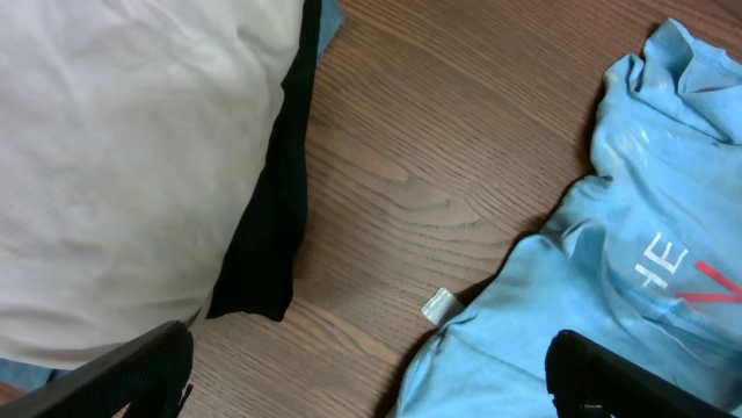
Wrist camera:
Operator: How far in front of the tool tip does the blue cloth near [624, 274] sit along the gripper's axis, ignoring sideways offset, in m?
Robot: approx. 0.18 m
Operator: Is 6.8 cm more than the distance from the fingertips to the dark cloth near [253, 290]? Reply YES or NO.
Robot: NO
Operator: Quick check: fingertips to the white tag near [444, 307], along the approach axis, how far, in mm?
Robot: approx. 160 mm
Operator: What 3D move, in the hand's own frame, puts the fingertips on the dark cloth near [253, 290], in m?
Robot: left by 0.07 m, down by 0.07 m, forward by 0.11 m
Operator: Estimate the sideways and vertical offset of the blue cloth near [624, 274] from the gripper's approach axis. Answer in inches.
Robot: right by 8 in, down by 4 in
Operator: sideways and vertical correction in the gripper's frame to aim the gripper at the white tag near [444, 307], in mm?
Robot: right by 57 mm, down by 125 mm
